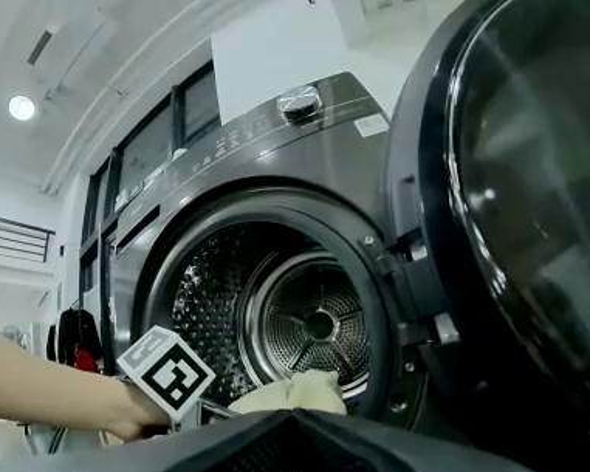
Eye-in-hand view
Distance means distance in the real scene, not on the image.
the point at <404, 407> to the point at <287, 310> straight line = 0.600 m.
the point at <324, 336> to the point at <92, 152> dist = 5.272 m.
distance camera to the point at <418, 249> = 0.191 m.
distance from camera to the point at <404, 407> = 0.184 m.
